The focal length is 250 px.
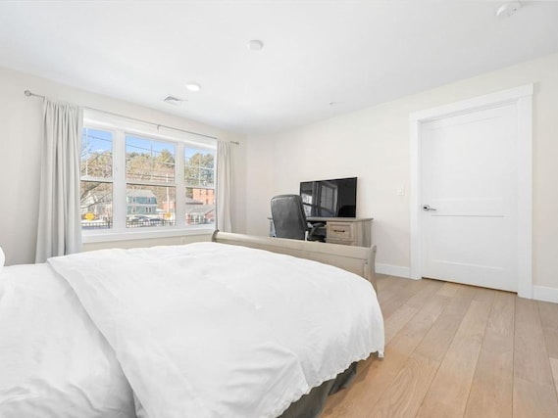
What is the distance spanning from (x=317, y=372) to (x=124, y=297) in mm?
737

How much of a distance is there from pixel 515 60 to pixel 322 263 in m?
2.88

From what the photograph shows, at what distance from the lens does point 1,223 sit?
238cm

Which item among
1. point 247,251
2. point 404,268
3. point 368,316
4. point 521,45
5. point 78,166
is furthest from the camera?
point 404,268

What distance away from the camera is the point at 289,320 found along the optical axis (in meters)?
0.91

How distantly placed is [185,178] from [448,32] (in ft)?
11.7

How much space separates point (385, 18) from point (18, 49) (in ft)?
10.3

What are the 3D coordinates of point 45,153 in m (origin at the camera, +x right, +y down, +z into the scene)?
(-2.54, -0.61, 2.60)

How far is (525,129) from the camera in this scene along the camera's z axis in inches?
103

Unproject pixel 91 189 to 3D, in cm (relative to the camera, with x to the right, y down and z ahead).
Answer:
(-240, -25, 310)

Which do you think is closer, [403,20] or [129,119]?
[403,20]

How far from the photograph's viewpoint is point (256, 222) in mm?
4826

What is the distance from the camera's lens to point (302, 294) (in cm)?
106

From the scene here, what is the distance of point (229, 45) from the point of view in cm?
219

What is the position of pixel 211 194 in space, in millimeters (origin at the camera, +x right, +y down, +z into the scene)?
(-1213, -258, 4395)

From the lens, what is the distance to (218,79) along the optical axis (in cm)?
275

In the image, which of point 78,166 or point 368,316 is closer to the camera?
point 368,316

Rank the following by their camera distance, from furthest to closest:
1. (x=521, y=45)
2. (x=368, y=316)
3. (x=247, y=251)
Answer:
(x=521, y=45)
(x=247, y=251)
(x=368, y=316)

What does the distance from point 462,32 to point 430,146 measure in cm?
137

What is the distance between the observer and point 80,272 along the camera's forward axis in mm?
1078

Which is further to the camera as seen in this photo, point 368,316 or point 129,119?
point 129,119

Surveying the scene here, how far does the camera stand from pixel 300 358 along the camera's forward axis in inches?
34.0

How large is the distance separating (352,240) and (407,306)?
996mm
